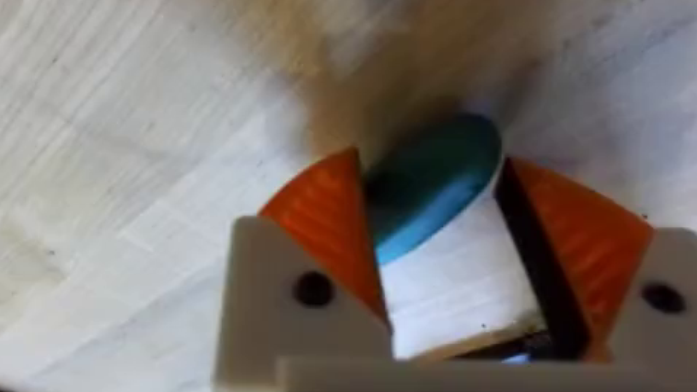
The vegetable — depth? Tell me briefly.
Roughly 18.2 cm.
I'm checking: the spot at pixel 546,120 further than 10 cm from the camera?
Yes.
